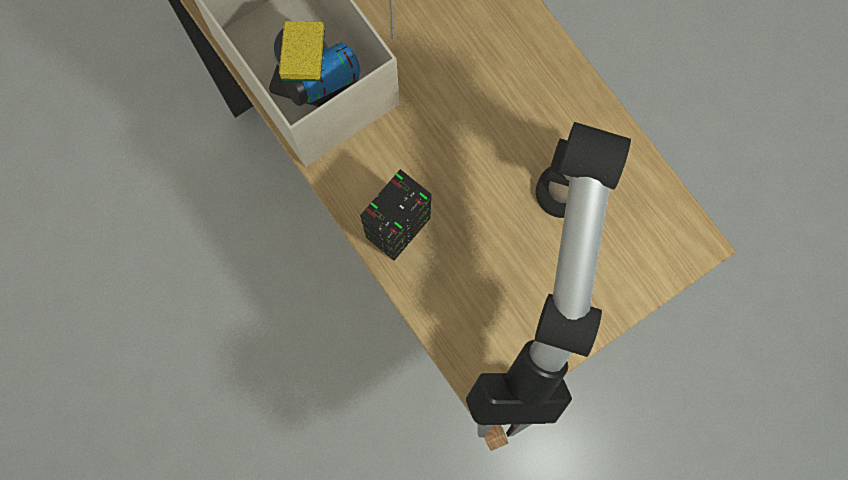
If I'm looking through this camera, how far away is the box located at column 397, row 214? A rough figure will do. 5 ft, roughly.
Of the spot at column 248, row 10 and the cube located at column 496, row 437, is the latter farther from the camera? no
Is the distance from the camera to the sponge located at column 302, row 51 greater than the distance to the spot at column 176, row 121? no
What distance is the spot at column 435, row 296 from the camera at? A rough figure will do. Approximately 6 ft.
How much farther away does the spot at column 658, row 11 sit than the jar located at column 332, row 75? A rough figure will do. by 4 ft
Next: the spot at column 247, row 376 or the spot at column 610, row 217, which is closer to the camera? Should be the spot at column 610, row 217.
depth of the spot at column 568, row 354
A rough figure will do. I'd say 5 ft.
